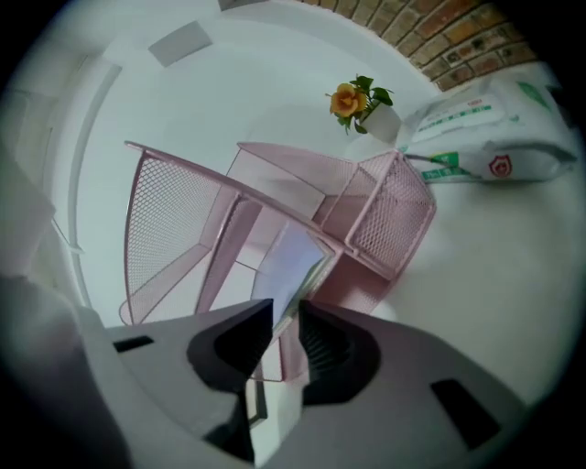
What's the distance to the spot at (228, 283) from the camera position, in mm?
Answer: Approx. 487 mm
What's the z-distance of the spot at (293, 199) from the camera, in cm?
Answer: Approx. 38.7 cm
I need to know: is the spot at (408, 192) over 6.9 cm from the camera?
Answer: Yep
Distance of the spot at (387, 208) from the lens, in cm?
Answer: Approx. 9.3 cm
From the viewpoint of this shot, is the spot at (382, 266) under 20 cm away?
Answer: Yep
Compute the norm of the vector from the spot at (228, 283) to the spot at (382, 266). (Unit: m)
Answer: Approx. 0.517 m
